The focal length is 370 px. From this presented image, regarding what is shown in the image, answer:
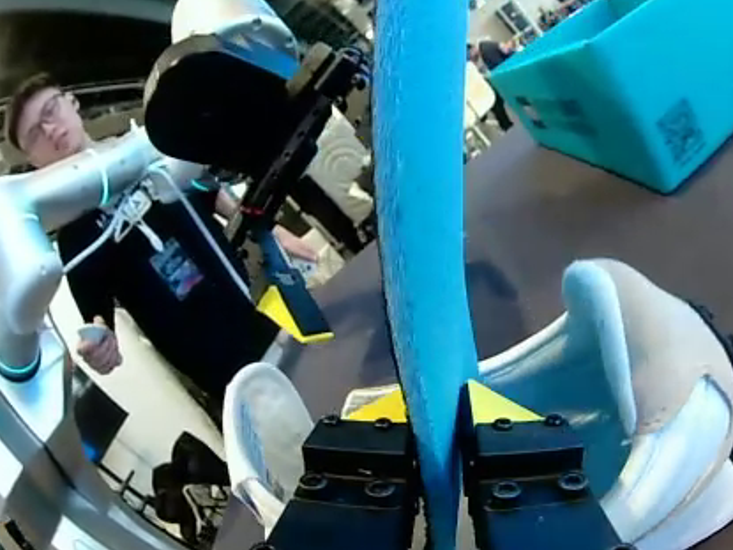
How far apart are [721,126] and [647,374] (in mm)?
289

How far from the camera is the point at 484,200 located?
532mm

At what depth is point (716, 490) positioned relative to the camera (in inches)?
2.56

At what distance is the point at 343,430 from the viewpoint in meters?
0.084

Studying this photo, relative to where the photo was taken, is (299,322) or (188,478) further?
(188,478)

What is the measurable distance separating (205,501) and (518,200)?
2.006m

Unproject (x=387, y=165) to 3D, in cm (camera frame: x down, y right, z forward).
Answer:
(-2.1, 0.4, 7.0)

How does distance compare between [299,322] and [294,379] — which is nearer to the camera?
[299,322]

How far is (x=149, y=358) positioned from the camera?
269.2 centimetres

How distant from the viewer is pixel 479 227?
479 millimetres

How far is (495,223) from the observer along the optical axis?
1.478 ft

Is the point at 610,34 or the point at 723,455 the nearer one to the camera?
the point at 723,455

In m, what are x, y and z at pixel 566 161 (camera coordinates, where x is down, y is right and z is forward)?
(-0.145, 0.251, 0.410)

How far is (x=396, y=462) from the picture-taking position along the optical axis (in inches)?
2.95

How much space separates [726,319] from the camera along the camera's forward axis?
0.126 m

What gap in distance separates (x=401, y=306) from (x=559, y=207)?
342mm

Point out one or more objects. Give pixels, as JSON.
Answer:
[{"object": "insole", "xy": [424, 75]}]

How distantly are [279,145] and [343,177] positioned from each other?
2987 millimetres
